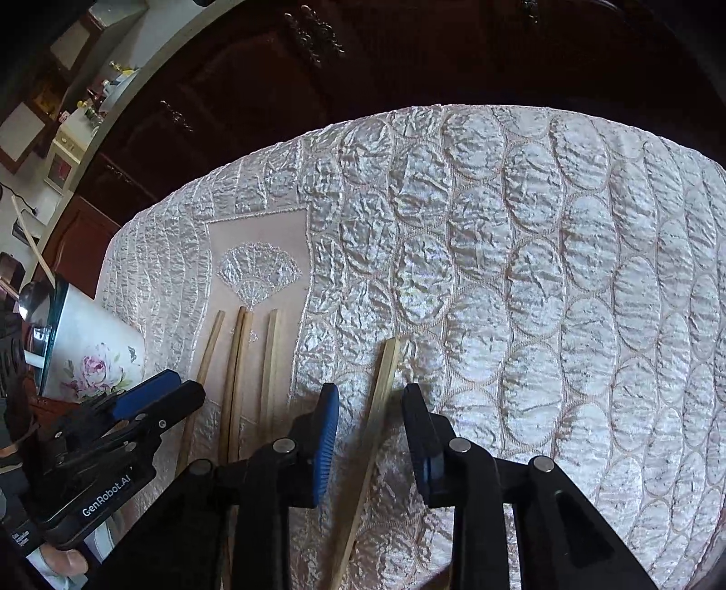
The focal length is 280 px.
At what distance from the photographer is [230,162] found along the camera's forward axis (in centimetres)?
65.4

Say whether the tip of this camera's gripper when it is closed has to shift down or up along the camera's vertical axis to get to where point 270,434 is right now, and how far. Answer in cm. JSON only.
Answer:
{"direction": "down", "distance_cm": 2.6}

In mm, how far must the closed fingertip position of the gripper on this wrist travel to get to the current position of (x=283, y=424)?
52

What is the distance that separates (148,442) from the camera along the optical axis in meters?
0.099

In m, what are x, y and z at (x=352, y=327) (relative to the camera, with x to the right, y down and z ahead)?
(-0.007, 0.002, 0.144)

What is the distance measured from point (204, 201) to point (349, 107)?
510 mm

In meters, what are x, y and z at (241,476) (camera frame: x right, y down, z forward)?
(-0.038, 0.047, 0.070)

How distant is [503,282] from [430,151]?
0.238 feet

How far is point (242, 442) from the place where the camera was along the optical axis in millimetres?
147

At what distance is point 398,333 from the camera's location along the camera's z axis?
0.136 meters

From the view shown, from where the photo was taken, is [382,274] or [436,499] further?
[382,274]

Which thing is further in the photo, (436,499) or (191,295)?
(191,295)

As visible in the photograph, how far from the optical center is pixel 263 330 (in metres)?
0.166

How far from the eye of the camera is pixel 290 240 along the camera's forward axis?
161mm

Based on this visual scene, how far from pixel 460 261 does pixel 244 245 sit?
14.2cm

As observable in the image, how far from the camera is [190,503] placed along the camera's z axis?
0.053 metres

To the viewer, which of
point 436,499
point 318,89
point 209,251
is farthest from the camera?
point 318,89

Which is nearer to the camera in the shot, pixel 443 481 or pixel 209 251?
pixel 443 481

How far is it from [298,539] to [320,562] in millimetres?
18

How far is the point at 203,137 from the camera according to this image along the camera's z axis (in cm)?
55.1

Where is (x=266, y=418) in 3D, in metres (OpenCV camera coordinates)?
(-0.057, 0.055, 0.147)

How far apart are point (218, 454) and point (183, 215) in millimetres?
198

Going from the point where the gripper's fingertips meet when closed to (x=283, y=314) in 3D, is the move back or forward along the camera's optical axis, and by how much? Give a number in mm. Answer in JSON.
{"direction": "forward", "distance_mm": 34}

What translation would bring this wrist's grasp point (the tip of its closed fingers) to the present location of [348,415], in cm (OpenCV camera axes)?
(-1.0, 0.8, 0.3)

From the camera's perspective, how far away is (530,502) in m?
0.057

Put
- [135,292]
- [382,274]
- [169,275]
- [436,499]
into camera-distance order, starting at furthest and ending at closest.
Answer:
[135,292]
[169,275]
[382,274]
[436,499]

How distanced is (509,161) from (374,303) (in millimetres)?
99
